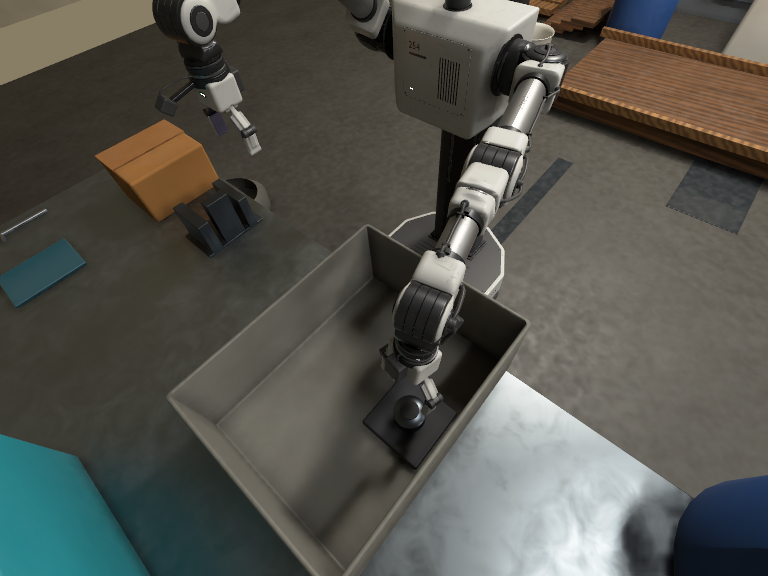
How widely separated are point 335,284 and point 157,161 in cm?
64.0

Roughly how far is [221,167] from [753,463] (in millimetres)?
3122

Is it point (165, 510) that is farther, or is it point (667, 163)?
point (667, 163)

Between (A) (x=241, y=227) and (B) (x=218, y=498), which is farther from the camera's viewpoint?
(A) (x=241, y=227)

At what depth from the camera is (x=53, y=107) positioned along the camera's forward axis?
10.490ft

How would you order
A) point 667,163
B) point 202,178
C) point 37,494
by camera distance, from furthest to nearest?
1. point 667,163
2. point 202,178
3. point 37,494

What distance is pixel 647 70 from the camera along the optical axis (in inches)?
107.84

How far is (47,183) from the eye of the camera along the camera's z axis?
8.555 ft

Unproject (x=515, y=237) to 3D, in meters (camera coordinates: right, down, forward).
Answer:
(0.725, -0.278, 2.094)

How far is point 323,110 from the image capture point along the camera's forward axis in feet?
9.632

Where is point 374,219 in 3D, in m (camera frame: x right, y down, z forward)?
(-0.056, -0.403, 2.234)

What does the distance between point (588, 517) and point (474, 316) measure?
1.241ft

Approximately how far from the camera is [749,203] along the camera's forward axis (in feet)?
6.993

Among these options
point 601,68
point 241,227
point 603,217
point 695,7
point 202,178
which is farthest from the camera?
point 695,7

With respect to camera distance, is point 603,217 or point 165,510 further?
point 603,217

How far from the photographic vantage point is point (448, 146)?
1357 mm

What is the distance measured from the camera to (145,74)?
3.444 m

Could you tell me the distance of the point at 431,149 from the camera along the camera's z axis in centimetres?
258.3

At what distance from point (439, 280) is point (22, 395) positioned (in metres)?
0.926

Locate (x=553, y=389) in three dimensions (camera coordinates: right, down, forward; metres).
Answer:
(0.715, 0.428, 1.603)

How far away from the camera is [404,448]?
68.3cm

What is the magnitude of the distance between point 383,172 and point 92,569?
2.296m

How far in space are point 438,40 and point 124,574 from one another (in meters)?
1.183
